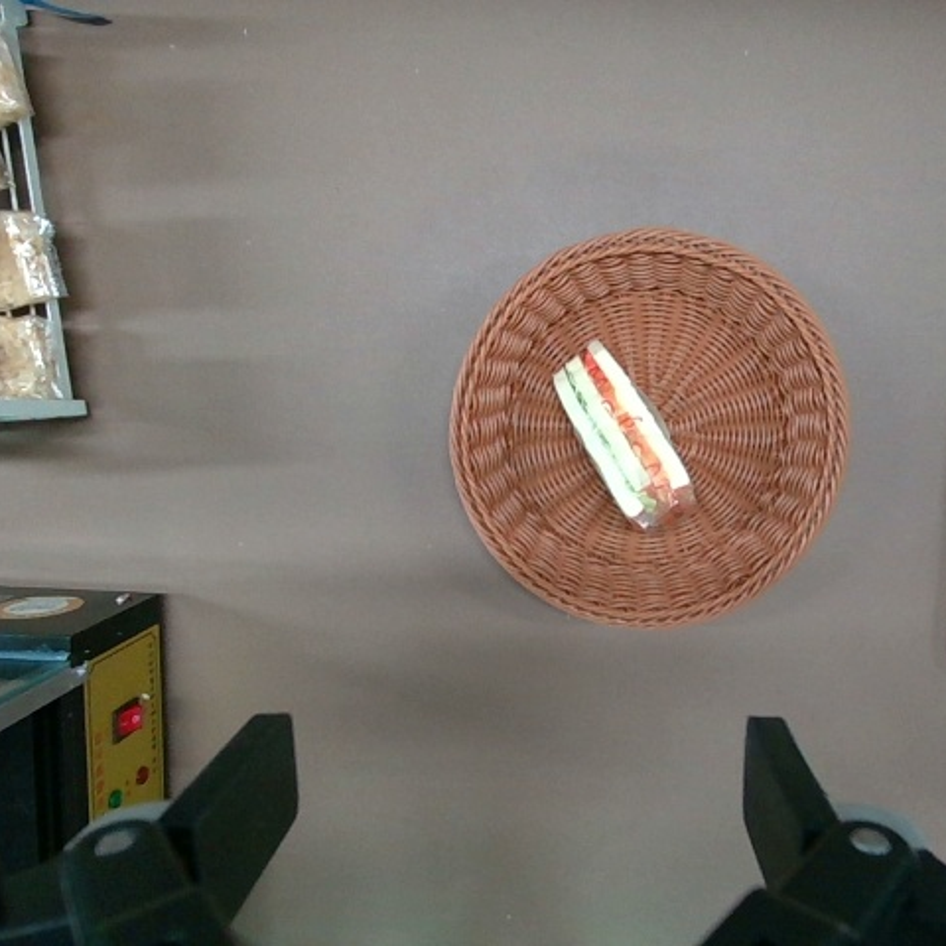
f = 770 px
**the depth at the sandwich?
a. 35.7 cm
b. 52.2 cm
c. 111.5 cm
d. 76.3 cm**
b

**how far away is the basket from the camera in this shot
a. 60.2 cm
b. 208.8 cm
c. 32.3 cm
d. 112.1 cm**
a

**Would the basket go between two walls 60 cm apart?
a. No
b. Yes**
b

